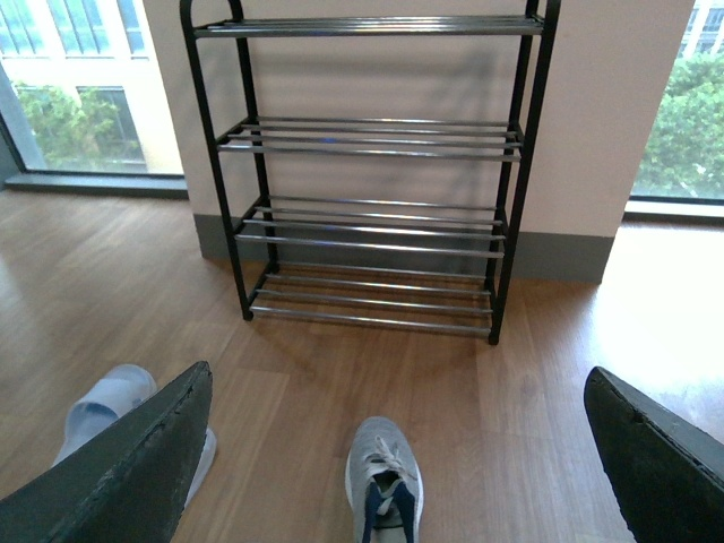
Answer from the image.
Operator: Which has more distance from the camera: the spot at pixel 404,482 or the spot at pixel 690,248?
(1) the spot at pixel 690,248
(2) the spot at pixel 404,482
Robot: (1)
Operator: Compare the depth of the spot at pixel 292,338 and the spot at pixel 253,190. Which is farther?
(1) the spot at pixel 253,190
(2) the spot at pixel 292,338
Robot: (1)
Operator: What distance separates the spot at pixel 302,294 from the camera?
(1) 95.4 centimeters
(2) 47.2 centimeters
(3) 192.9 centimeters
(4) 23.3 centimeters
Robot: (1)
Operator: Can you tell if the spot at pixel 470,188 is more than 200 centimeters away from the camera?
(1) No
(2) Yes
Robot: (1)
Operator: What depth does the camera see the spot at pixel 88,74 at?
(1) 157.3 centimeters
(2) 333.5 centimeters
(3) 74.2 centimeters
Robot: (1)
